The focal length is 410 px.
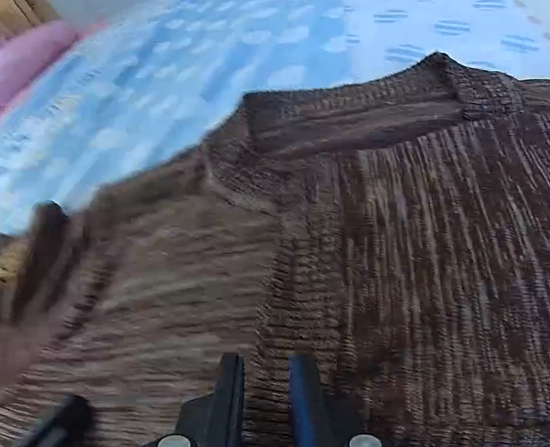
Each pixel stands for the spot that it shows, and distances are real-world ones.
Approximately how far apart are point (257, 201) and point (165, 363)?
8.6cm

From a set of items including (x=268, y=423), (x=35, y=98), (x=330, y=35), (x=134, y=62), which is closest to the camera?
(x=268, y=423)

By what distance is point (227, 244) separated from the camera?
18.5 cm

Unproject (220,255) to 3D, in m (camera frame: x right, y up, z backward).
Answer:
(-0.024, -0.014, -0.181)

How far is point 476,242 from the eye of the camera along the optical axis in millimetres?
135

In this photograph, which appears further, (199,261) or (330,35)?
(330,35)

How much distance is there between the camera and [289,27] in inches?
14.38

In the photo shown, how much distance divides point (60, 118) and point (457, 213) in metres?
0.512

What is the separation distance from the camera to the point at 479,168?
0.156m

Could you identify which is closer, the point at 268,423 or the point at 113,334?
the point at 268,423

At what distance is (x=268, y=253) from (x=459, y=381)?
92 millimetres

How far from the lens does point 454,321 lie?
120 mm

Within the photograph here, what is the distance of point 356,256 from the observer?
5.99 inches

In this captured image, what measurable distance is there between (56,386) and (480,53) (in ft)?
1.025

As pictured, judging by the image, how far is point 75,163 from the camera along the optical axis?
0.360m

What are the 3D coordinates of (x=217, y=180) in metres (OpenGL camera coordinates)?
(-0.030, 0.023, -0.216)

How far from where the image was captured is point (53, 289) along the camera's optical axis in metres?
0.224

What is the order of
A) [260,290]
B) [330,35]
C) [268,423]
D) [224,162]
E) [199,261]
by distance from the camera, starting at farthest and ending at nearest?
[330,35]
[224,162]
[199,261]
[260,290]
[268,423]

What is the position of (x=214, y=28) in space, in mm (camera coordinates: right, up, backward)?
(-75, 251, -483)

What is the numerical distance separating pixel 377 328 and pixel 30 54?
1.293 metres

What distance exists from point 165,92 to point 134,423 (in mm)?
327

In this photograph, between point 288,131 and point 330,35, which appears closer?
point 288,131

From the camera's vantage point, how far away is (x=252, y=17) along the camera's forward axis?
446 mm
